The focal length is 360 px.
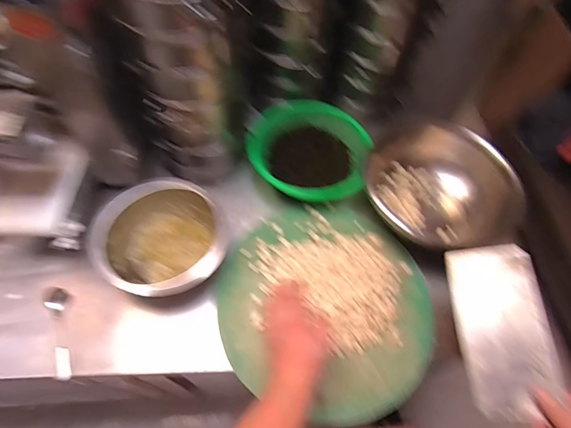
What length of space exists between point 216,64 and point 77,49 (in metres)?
0.208

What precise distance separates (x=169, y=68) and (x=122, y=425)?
1313mm

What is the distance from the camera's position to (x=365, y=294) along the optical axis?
0.657 meters

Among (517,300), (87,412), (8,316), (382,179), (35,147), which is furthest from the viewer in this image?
(87,412)

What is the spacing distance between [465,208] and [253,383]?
60.7 centimetres

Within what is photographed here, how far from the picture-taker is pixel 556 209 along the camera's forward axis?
148.7 cm

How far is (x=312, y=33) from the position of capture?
766 millimetres

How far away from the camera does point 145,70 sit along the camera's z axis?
1.953ft

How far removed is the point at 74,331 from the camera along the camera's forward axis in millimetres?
660

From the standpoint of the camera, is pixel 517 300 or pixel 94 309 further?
pixel 94 309

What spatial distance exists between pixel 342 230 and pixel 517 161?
1388 mm

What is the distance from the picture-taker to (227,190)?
811 millimetres

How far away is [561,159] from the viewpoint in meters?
1.565

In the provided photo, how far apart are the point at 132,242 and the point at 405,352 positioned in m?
0.555

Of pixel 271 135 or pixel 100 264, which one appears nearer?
pixel 100 264

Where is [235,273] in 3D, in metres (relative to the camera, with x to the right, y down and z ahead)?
(-0.098, 0.117, 0.697)

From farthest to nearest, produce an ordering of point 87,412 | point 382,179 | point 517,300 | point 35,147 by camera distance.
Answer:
point 87,412
point 382,179
point 35,147
point 517,300

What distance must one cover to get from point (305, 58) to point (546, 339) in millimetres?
680

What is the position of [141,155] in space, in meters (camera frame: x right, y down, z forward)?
(-0.334, -0.136, 0.832)

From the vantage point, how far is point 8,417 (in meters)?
1.257

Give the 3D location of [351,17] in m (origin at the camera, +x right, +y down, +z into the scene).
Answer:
(0.142, -0.425, 0.770)

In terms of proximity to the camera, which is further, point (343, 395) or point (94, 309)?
point (94, 309)

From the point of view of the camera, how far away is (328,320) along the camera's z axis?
2.068ft
